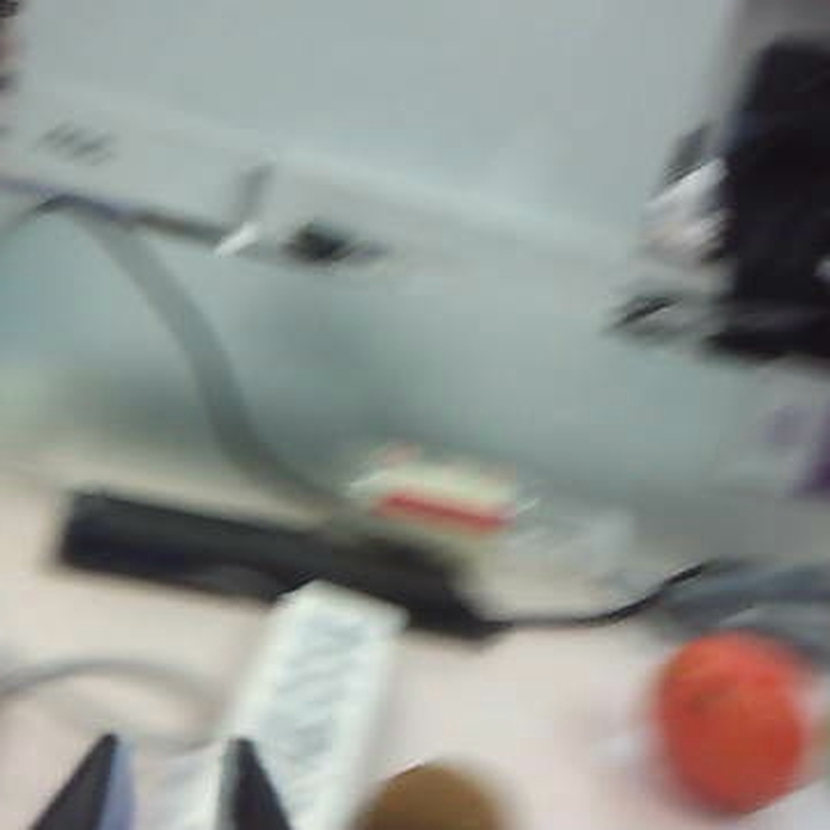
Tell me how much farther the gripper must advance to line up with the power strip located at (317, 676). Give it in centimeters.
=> Roughly 27 centimeters.
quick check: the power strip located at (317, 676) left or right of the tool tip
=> Right.
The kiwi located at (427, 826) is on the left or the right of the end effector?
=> Right.
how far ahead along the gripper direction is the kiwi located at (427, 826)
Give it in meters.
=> Roughly 0.18 meters.
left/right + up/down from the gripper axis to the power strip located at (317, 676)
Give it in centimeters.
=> 2 centimeters right / 28 centimeters down.
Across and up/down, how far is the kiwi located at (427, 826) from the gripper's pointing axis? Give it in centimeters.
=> 6 centimeters right / 26 centimeters down.
